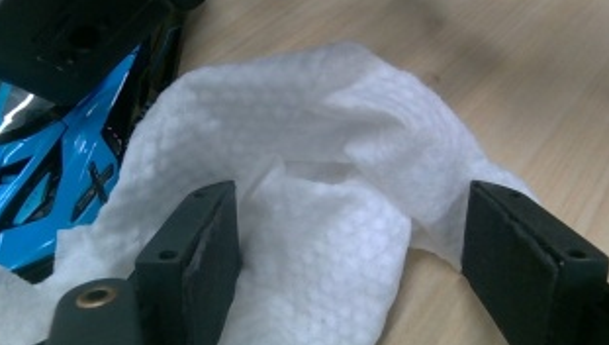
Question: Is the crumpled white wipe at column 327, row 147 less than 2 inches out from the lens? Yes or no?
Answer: no

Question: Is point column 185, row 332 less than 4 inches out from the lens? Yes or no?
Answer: yes

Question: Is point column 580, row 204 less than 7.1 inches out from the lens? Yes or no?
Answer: yes

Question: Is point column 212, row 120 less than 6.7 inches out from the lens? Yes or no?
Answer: yes

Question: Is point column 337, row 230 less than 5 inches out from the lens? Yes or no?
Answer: yes

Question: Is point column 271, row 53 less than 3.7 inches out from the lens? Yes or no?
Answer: no

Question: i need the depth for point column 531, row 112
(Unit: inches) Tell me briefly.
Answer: Depth: 5.7 inches.

